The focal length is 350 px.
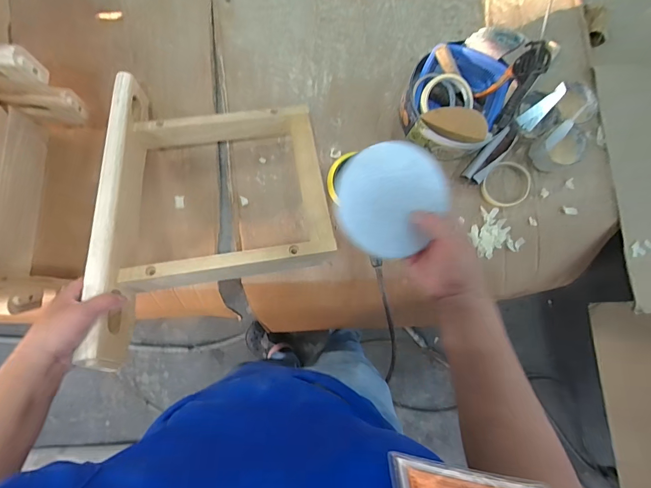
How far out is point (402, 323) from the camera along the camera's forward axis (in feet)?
4.008

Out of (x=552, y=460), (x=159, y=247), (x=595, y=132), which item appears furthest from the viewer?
(x=595, y=132)

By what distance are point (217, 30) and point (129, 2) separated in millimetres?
179

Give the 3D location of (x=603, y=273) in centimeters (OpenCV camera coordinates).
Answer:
(82.0, 8.7, 103.6)

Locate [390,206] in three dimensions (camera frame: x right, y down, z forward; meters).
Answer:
(0.069, -0.040, 0.371)

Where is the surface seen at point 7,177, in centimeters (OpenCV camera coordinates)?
(-51.2, -10.7, 56.5)

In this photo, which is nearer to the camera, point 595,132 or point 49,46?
point 49,46

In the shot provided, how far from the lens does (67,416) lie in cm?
124.8

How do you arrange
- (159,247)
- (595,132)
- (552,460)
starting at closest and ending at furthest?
1. (552,460)
2. (159,247)
3. (595,132)

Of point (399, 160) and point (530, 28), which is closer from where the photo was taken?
point (399, 160)

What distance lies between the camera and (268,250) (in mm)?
491

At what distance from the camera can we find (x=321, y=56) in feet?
2.265

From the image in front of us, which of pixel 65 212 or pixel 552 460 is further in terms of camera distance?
pixel 65 212

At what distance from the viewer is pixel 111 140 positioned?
21.34 inches

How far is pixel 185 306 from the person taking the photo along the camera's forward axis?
692 mm

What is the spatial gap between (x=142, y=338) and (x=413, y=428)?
3.320 ft

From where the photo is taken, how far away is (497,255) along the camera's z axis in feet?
2.192

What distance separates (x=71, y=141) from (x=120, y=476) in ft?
2.104

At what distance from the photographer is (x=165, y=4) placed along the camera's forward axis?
0.688 m

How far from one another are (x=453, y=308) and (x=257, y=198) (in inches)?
16.55

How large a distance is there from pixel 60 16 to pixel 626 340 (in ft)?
4.381

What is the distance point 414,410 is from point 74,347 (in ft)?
3.700

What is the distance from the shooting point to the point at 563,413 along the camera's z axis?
131.0 cm
